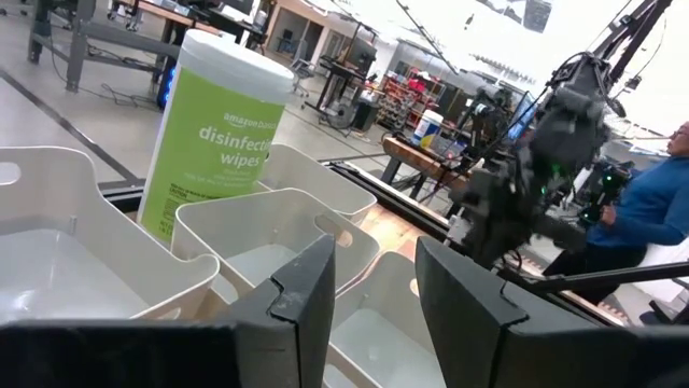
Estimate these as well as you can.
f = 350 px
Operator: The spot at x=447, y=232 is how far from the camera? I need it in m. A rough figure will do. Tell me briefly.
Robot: 0.8 meters, roughly.
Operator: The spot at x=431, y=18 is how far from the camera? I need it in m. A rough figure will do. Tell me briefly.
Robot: 4.7 meters, roughly.
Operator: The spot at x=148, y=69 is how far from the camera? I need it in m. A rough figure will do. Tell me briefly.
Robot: 3.3 meters, roughly.
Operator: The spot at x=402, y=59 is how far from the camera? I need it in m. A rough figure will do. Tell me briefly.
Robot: 4.9 meters, roughly.
